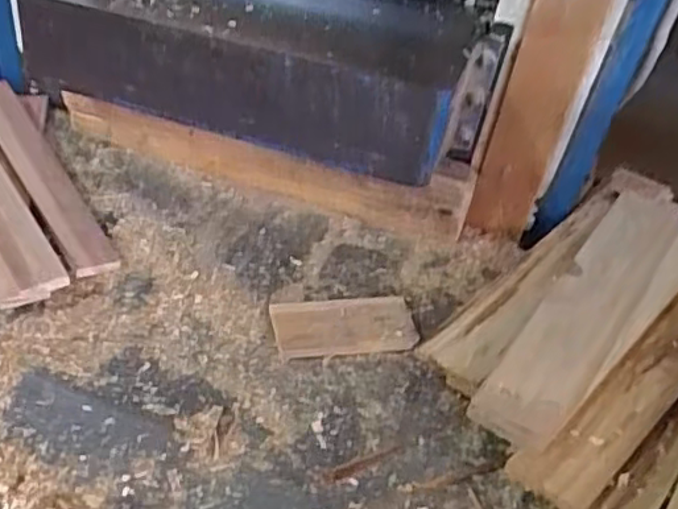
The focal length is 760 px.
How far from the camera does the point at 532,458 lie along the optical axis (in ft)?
2.401

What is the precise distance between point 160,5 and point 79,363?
0.404 m

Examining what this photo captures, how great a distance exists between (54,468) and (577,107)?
0.696 m

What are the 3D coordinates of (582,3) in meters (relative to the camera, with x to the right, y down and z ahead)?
(0.241, -0.252, 0.854)

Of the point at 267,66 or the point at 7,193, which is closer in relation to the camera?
the point at 267,66

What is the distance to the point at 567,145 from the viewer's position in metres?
0.982

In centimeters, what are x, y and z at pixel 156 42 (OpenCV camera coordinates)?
(-20.8, -23.7, 86.6)

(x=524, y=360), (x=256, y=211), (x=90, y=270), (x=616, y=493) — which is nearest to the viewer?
(x=616, y=493)

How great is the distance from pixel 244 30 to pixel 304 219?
0.267 m

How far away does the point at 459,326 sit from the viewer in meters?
0.873

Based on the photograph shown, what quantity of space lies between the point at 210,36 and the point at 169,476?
47.1cm

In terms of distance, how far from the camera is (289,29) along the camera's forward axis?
2.973 ft

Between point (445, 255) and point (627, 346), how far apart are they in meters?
0.243

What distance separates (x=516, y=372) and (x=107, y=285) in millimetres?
477

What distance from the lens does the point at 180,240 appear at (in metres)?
0.979

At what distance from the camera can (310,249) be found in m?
0.997

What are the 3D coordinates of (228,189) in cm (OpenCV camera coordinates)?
(-15.5, -8.9, 106.0)

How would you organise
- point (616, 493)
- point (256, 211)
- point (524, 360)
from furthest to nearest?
1. point (256, 211)
2. point (524, 360)
3. point (616, 493)

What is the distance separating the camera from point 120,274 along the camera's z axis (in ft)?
3.025

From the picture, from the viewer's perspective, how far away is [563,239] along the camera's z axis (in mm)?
1001

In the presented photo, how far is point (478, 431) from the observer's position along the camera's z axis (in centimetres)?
81.0

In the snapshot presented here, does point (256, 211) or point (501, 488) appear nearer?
point (501, 488)

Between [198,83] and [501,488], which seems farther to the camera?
[198,83]
